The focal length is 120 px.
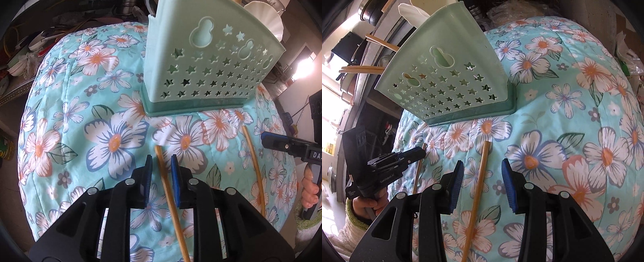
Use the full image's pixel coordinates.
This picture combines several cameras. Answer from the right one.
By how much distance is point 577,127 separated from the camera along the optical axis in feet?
0.341

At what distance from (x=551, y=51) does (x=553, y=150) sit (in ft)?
0.525

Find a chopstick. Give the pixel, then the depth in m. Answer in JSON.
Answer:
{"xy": [480, 179], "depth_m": 0.144}

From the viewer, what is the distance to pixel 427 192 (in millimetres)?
72

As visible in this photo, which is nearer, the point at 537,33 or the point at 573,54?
the point at 573,54

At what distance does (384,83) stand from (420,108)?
81 millimetres

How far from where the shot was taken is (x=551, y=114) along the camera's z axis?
0.402ft

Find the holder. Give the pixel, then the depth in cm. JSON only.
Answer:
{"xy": [450, 67], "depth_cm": 10.7}

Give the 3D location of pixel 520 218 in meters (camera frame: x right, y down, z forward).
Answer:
(0.042, 0.092, 0.106)

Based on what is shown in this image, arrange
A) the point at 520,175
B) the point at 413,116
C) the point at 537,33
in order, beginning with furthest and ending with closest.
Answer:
the point at 413,116 → the point at 537,33 → the point at 520,175

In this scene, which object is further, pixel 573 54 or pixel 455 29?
pixel 573 54

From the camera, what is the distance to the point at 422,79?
127mm

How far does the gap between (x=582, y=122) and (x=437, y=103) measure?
0.191 meters

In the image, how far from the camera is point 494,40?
23.9 cm

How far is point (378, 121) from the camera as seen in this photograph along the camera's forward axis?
111.0 centimetres

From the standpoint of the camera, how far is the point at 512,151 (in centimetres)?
13.7

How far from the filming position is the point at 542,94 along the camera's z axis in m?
0.135

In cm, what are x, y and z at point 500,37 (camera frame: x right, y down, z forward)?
(4.7, -23.3, 23.4)

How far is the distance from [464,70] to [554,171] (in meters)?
0.136
